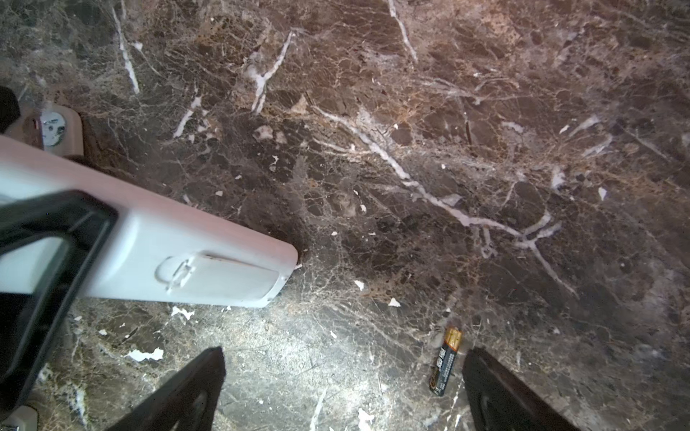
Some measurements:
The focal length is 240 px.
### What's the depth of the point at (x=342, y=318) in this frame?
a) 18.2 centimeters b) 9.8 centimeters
a)

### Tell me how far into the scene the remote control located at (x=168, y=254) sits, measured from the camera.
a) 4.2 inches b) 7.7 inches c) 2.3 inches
a)

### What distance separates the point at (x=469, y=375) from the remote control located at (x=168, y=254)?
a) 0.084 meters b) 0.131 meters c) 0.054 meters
b)

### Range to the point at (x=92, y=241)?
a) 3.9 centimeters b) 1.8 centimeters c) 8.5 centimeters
c)

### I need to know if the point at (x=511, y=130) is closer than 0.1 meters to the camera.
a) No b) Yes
a)

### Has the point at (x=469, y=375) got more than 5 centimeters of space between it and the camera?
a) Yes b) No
a)

